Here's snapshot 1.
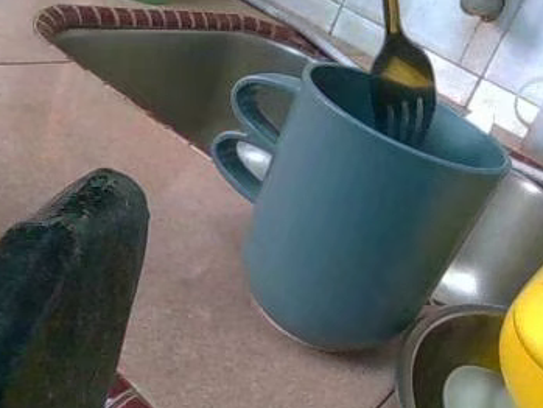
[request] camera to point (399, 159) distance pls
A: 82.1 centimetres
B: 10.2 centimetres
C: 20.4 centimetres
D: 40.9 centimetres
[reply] C: 20.4 centimetres
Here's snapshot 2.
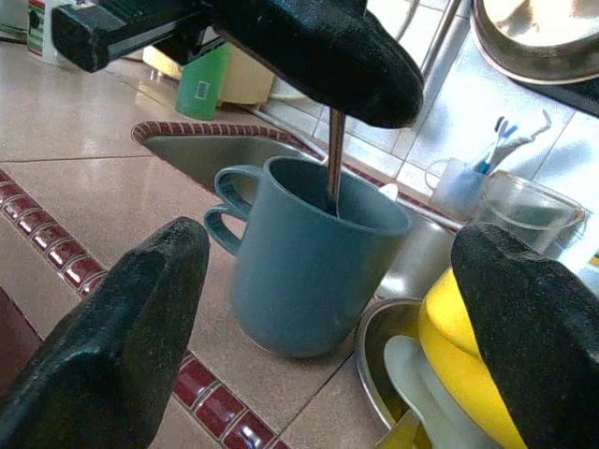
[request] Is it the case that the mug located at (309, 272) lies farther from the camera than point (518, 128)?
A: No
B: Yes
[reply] A: No
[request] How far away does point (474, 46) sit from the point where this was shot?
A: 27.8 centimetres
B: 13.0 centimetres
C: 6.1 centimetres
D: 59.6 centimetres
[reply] D: 59.6 centimetres
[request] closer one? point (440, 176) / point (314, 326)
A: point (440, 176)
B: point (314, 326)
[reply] B: point (314, 326)
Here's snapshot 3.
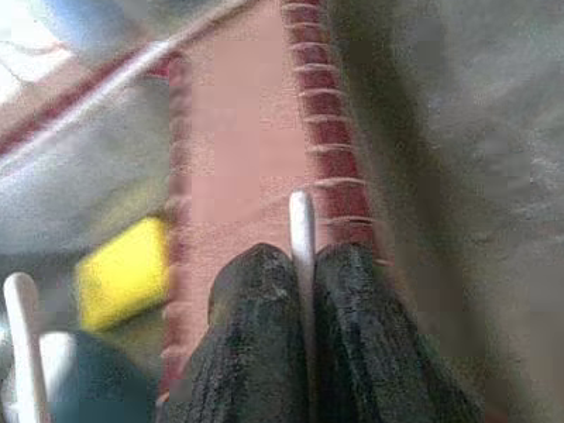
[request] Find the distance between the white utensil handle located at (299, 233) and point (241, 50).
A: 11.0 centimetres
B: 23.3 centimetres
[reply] B: 23.3 centimetres
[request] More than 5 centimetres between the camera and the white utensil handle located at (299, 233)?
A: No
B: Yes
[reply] B: Yes
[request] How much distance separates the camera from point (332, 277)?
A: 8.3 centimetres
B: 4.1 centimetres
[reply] A: 8.3 centimetres
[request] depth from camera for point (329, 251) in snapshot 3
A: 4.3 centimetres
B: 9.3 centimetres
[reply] B: 9.3 centimetres
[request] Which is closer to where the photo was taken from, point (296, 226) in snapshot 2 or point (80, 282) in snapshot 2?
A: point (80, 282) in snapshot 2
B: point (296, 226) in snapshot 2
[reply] B: point (296, 226) in snapshot 2
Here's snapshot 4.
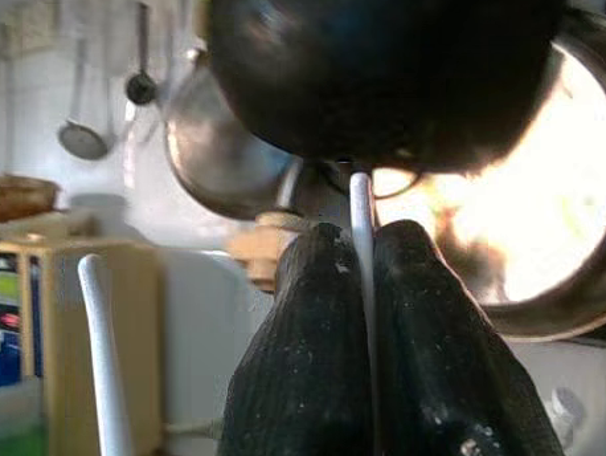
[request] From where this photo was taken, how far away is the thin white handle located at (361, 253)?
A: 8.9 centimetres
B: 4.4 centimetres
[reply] A: 8.9 centimetres
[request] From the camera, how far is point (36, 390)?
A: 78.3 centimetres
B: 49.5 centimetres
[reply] B: 49.5 centimetres
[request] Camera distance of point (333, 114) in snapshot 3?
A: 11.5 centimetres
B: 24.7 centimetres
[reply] B: 24.7 centimetres
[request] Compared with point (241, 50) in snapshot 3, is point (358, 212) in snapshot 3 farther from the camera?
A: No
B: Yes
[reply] A: No
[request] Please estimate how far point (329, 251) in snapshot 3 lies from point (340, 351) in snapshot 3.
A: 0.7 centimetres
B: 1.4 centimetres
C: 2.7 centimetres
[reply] C: 2.7 centimetres
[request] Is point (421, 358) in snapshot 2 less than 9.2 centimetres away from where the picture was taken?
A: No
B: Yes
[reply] A: No
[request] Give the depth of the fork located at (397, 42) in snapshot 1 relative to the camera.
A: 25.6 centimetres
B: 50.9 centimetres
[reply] A: 25.6 centimetres
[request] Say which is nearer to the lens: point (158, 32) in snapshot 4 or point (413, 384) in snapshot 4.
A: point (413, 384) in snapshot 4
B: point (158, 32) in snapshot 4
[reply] A: point (413, 384) in snapshot 4
